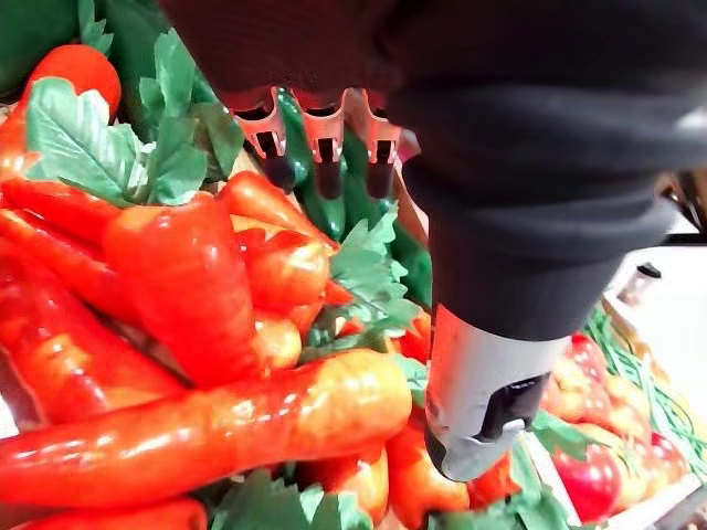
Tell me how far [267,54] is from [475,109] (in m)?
0.048

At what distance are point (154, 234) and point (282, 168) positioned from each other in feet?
0.243

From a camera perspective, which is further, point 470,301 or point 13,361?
point 13,361

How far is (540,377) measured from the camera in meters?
0.082

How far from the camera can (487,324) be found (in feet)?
0.245

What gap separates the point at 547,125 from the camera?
0.154ft

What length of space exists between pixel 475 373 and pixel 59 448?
11.4 centimetres

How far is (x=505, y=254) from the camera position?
0.064 meters

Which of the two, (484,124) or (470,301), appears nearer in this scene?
(484,124)

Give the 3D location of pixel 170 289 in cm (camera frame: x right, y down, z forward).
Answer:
(-5.9, 0.4, 10.2)

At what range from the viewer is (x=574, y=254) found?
0.198 feet

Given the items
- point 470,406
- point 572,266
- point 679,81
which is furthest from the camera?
point 470,406

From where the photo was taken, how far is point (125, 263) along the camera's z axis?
0.099 meters

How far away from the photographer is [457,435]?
0.096m

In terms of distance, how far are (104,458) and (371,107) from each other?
0.463ft

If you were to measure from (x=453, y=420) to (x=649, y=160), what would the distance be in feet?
0.245

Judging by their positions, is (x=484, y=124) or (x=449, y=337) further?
(x=449, y=337)

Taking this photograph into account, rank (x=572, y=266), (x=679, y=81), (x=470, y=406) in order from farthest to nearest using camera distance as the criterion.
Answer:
(x=470, y=406)
(x=572, y=266)
(x=679, y=81)

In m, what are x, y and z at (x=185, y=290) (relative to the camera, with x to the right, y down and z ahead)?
(-0.055, 0.005, 0.103)

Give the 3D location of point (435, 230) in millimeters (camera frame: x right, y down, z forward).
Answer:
(15, -9, 69)

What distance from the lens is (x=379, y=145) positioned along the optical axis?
0.480 ft

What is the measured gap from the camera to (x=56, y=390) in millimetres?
109

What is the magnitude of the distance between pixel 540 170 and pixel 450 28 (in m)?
0.024
